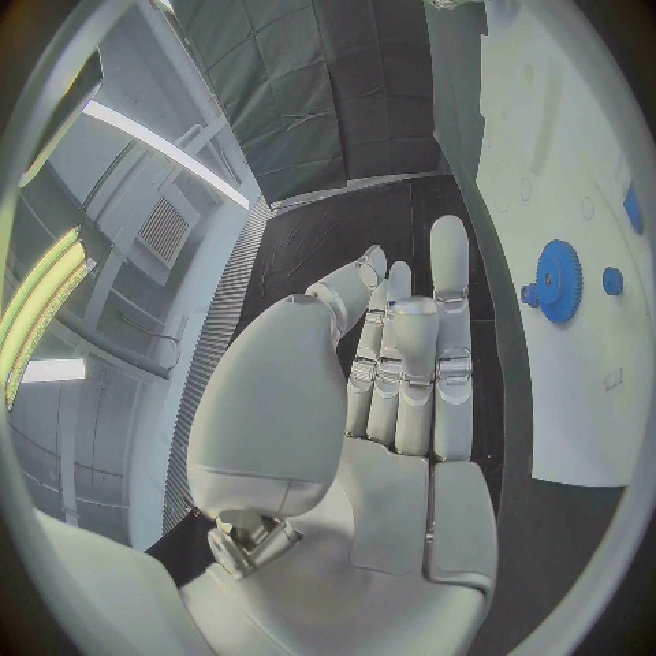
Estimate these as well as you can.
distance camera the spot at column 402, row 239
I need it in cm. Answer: roughly 83.8 centimeters
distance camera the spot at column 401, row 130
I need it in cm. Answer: roughly 86.6 centimeters
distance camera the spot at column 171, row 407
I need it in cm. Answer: roughly 102.4 centimeters
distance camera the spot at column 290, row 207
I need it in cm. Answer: roughly 126.7 centimeters
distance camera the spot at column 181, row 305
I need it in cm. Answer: roughly 140.1 centimeters
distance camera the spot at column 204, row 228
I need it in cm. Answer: roughly 180.8 centimeters
